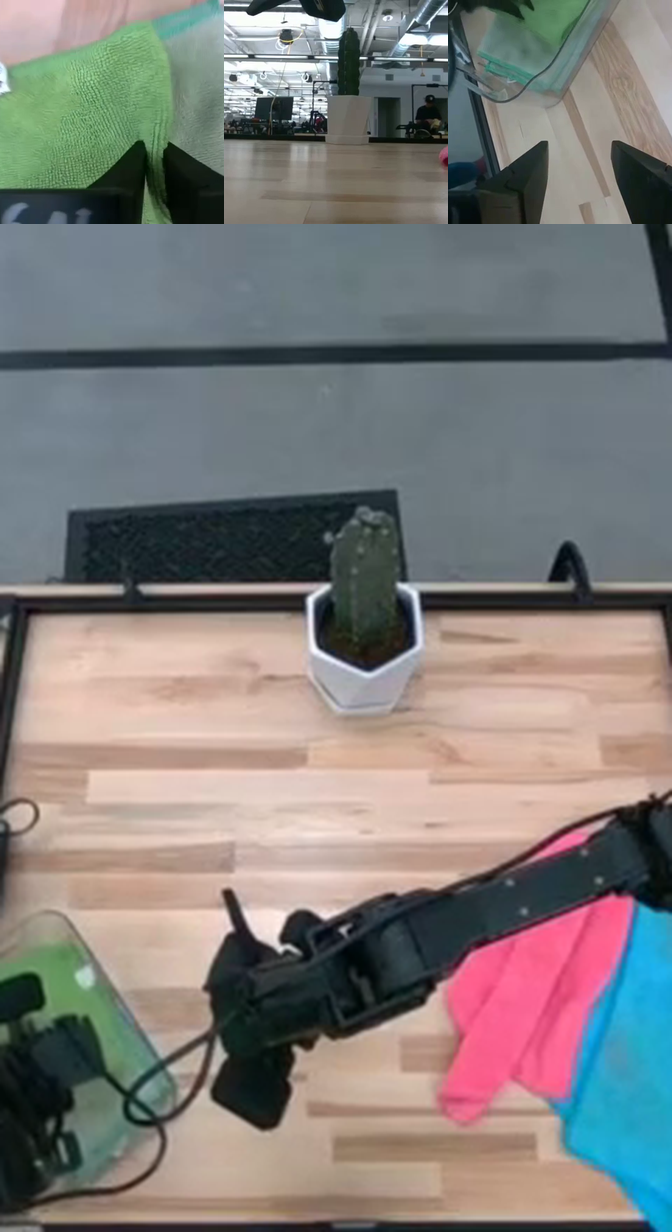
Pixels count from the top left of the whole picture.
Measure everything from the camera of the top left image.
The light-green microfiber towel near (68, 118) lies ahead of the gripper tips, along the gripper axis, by 30 mm.
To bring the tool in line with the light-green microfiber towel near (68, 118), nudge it left.
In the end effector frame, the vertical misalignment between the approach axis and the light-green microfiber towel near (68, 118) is 6 mm up.
